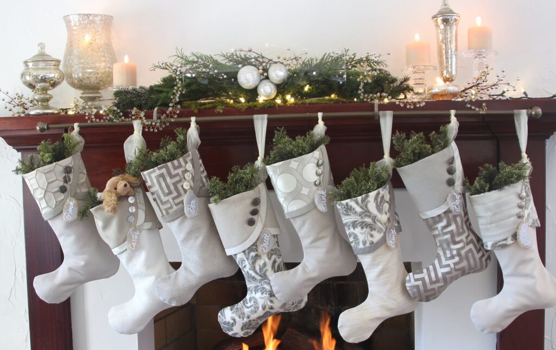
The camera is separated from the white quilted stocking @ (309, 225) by 2.55 meters.
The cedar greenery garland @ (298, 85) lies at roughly 2.66 meters from the camera.
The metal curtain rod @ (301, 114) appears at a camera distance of 2.57 meters.
